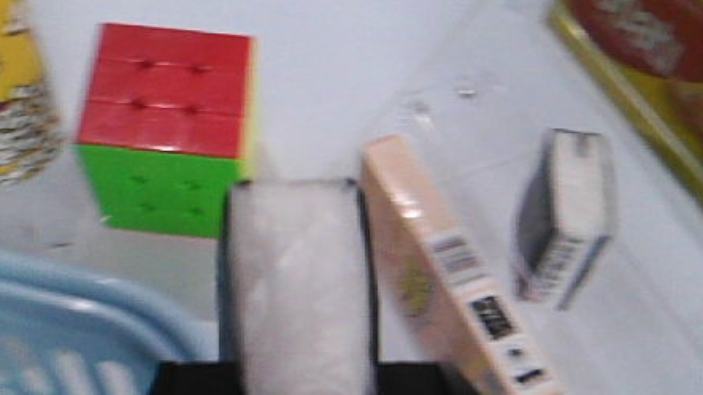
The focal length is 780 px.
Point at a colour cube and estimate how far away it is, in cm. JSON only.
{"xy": [167, 118], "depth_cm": 40.9}
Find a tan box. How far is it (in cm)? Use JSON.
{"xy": [460, 318], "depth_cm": 36.9}
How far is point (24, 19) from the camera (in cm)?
40.8
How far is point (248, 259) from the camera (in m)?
0.107
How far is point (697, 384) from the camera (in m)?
0.448
